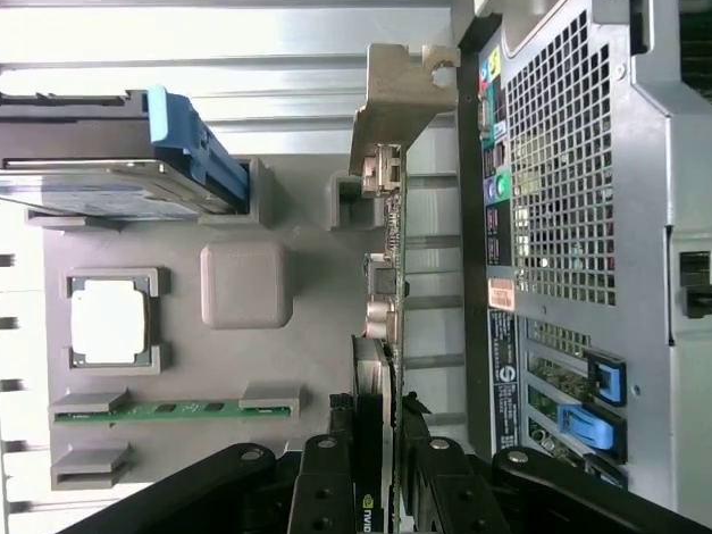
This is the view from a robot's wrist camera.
Given the spot at pixel 709,380 and the spot at pixel 279,49, return the one farther from the camera.

spot at pixel 279,49

Would you say the grey tray @ 298,199 is behind the computer case @ 560,165, depth-wise, from the camera's view? Write 1 for yes and 0 for no.

1

The computer case @ 560,165 is how far from the spot at pixel 663,374 in meters? No need to be exact.

0.10

Could you tell me how far apart the spot at pixel 530,350 and the grey tray @ 298,199 really are in meters? No need to be exact.

0.17

